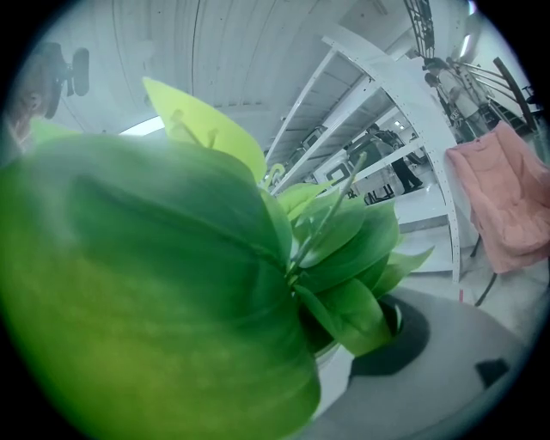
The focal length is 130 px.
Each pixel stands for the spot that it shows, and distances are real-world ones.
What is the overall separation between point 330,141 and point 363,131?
0.460 metres

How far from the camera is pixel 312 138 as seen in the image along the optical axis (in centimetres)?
111.7

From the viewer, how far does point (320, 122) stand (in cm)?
135.6

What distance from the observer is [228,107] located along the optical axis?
1.506 meters

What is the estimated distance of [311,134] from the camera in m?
1.102

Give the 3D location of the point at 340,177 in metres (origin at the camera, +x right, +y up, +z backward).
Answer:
(0.607, 0.374, -1.080)

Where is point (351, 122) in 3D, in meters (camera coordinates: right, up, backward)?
(0.624, 0.773, -0.808)

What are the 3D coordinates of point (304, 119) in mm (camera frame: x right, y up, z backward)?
(325, 1070, -1174)

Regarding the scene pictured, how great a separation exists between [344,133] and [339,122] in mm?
313

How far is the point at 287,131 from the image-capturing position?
126.2 centimetres

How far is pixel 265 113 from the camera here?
5.920 ft

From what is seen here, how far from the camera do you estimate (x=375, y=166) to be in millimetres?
685

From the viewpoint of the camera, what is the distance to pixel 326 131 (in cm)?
85.9

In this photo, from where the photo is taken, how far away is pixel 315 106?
1025 mm
